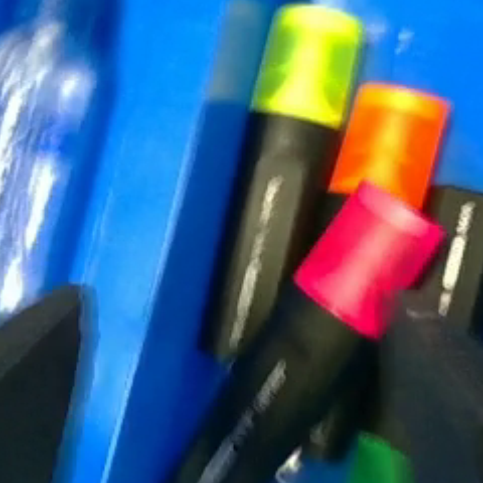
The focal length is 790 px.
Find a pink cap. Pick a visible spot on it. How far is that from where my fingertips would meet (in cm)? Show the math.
Where the fingertips would meet: pixel (234, 306), depth ≈ 14.9 cm
Pink cap: pixel (379, 244), depth ≈ 19.8 cm
Forward = object depth - fingertip depth = 19.8 - 14.9 = 4.9 cm
Right of the fingertips ≈ 3.5 cm
Down from the fingertips ≈ -1.0 cm
Distance = √(forward² + right² + down²) = √(4.9² + 3.5² + (-1.0)²) = 6.1 cm
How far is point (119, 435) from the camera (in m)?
0.18
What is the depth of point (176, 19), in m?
0.25
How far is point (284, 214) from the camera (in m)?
0.22
